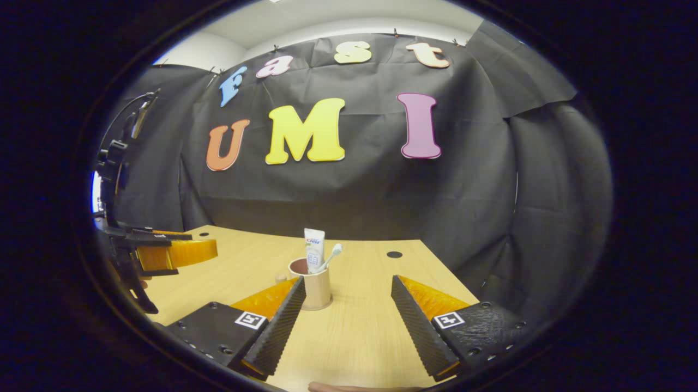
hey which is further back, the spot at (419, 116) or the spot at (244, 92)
the spot at (244, 92)
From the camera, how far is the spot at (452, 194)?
around 588 millimetres
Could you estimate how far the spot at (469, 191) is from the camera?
around 569 millimetres
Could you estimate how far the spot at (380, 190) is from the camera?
around 640 millimetres
